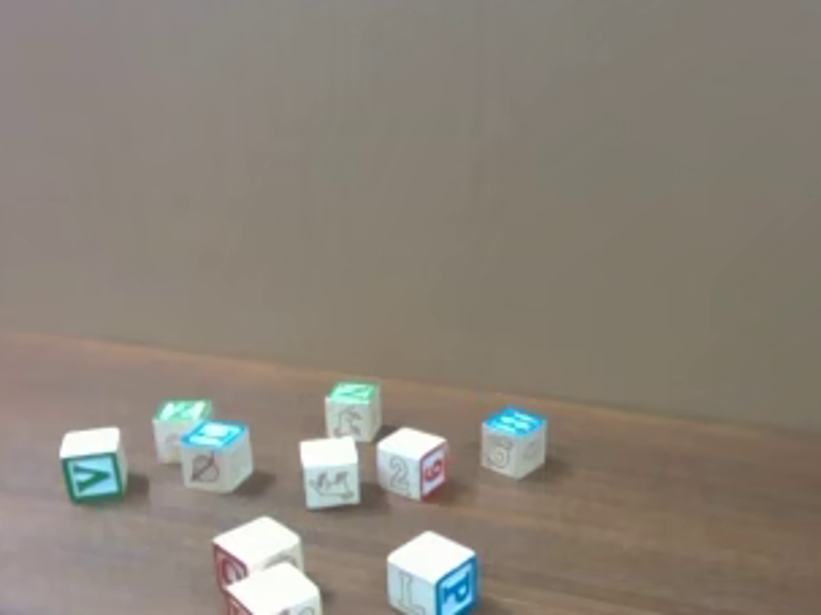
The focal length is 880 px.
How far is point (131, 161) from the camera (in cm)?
66.2
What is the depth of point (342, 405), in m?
0.563
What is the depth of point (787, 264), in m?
0.572
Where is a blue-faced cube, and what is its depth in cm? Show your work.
Pixel: (432, 564)
Endpoints: (388, 557), (475, 601)
Span in the image = √((475 - 388)² + (601 - 557)²) = 97 px
Physical span ≈ 4.5 cm
Depth = focal length × physical span / span in the image = 880 × 4.5 / 97 = 40.8 cm
